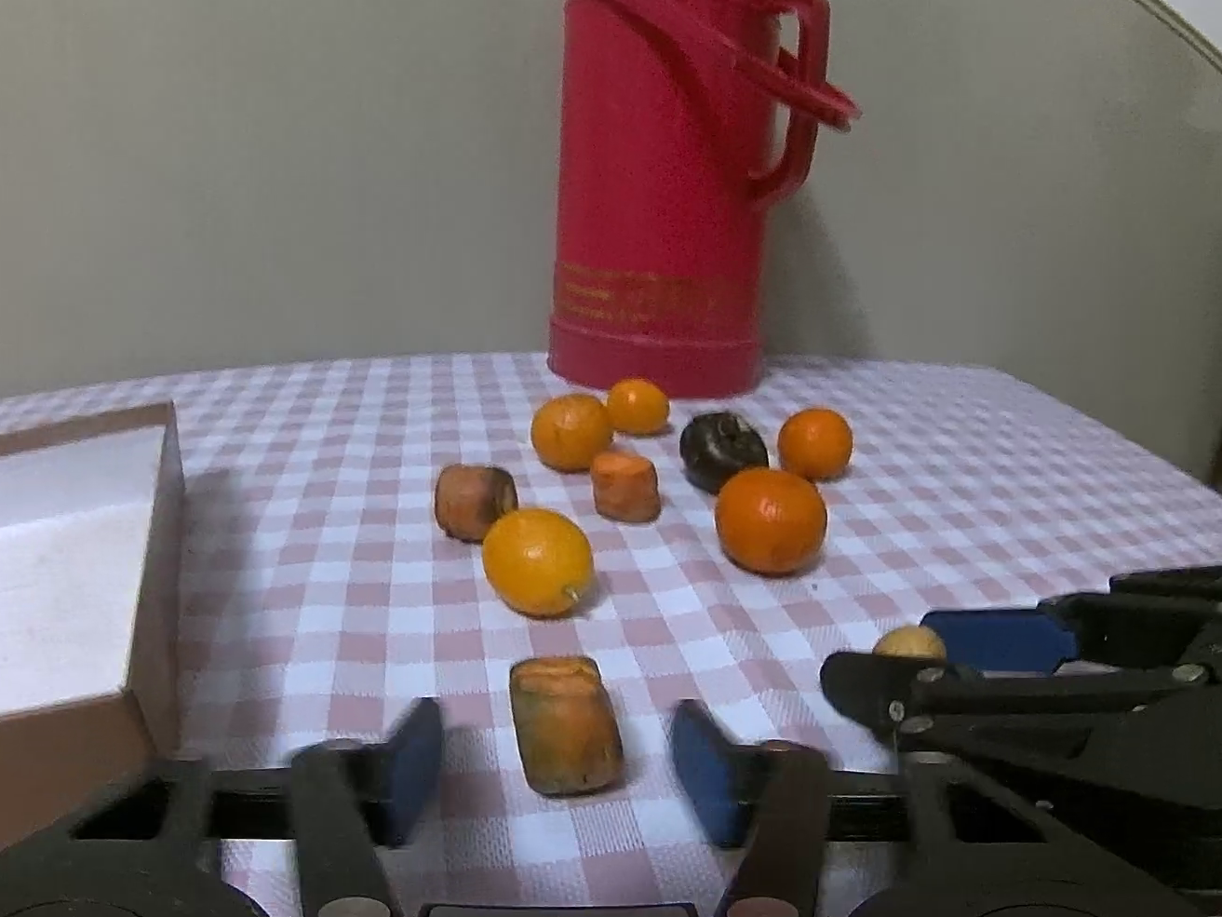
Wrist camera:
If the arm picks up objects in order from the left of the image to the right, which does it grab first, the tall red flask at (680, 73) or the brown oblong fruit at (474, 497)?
the brown oblong fruit
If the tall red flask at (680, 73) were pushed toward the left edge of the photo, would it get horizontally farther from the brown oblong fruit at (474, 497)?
no
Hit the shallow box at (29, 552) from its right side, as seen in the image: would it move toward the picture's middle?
no
